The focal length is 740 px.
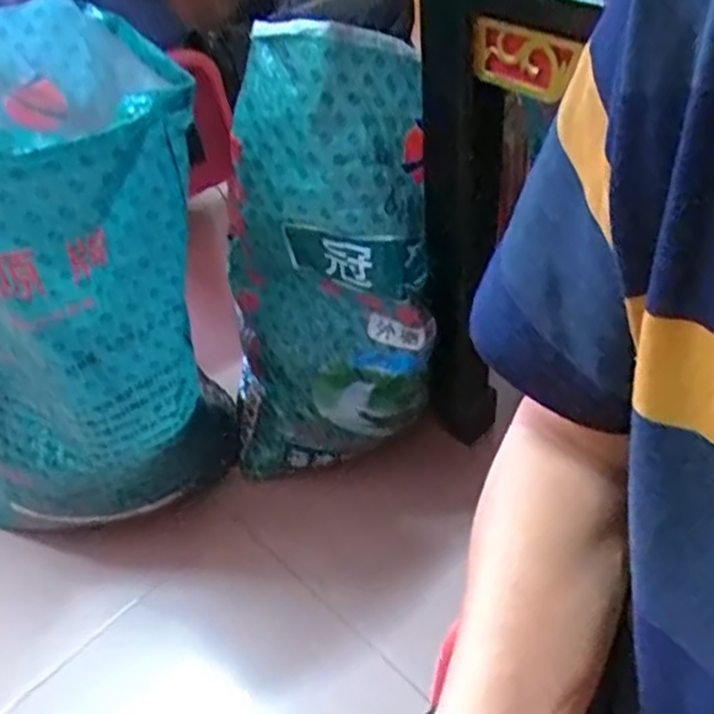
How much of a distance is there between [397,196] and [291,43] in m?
0.178

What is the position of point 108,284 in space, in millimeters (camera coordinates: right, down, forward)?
(-235, -69, 701)

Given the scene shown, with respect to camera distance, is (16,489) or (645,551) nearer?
(645,551)

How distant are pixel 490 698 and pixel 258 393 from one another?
70.3 centimetres

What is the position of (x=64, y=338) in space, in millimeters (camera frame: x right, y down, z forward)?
(-272, -17, 688)

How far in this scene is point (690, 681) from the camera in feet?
0.977

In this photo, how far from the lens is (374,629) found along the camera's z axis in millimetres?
918

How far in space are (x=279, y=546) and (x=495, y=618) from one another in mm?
774

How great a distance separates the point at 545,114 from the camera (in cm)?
63.8

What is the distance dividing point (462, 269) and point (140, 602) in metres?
0.601

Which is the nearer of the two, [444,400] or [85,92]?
[85,92]

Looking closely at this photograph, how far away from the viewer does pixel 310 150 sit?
720mm

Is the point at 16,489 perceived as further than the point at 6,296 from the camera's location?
Yes

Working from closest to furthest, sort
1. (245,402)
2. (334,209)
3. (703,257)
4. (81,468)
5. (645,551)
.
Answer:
(703,257) → (645,551) → (334,209) → (81,468) → (245,402)

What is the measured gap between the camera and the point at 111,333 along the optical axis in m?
0.724

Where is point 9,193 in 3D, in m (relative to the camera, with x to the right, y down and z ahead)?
(-0.278, -0.131, 0.592)

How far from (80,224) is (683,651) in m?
0.558

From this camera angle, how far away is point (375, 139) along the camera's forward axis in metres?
0.722

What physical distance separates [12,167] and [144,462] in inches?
15.77

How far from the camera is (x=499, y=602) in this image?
1.160ft

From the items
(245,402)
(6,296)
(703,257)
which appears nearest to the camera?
(703,257)

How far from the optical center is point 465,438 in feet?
3.315

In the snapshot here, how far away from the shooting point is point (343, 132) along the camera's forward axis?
0.715 m
